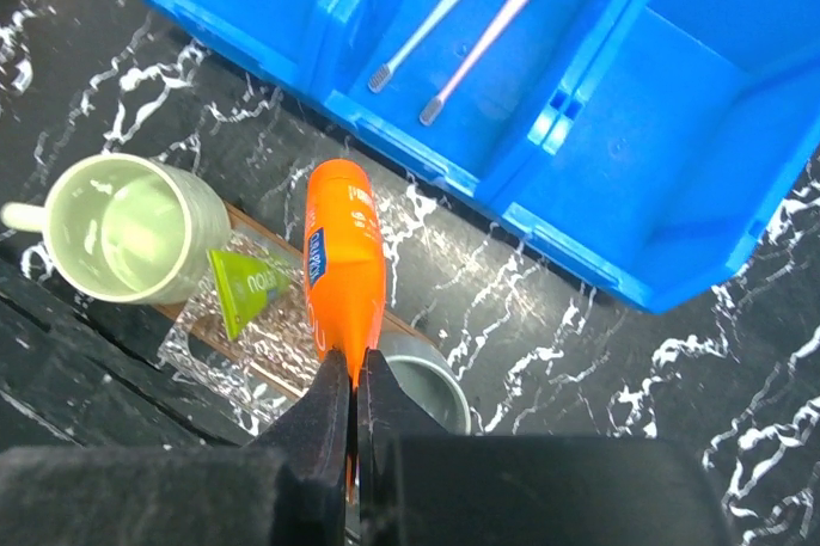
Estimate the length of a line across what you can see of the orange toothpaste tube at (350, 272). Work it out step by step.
Actual size ≈ 2.6 cm
Edge pixels: (305, 274), (385, 271)
Size in pixels = √((385 − 305)² + (274 − 271)²) = 80 px
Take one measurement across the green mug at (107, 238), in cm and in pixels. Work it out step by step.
Actual size ≈ 9.5 cm
Edge pixels: (69, 281), (173, 167)
Size in pixels = √((173 − 69)² + (281 − 167)²) = 154 px
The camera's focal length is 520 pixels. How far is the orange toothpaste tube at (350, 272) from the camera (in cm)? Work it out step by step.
Distance = focal length × actual size ÷ size in pixels = 520 × 2.6 ÷ 80 = 16.9 cm
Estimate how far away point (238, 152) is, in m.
0.428
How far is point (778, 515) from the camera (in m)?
0.449
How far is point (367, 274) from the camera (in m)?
0.162
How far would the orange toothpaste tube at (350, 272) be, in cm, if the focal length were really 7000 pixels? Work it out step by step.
Distance = focal length × actual size ÷ size in pixels = 7000 × 2.6 ÷ 80 = 227.5 cm
